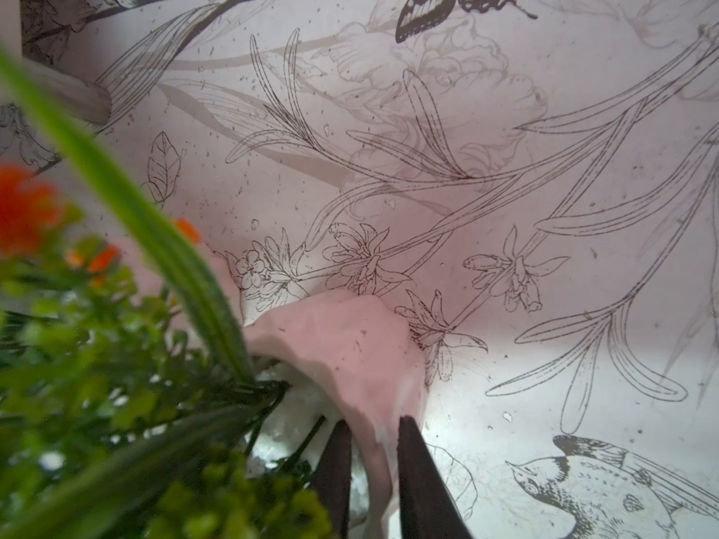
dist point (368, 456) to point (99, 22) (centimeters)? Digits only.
32.0
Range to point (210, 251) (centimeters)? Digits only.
20.3
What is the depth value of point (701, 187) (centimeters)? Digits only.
12.0
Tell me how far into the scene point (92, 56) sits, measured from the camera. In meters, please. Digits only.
0.230
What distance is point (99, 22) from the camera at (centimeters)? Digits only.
22.6
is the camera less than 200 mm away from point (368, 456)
Yes
